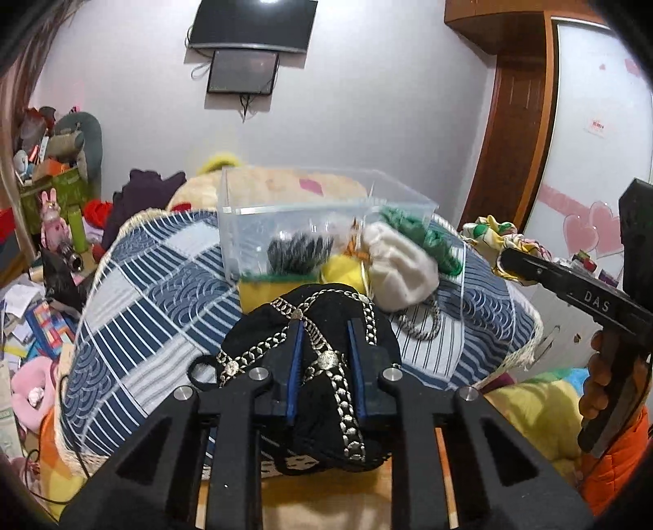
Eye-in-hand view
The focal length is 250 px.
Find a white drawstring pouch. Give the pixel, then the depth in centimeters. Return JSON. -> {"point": [402, 265], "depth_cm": 20.1}
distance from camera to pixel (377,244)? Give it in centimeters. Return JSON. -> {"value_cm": 21.1}
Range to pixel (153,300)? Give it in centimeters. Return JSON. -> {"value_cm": 20.0}
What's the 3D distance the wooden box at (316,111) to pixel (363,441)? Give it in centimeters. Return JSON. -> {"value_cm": null}
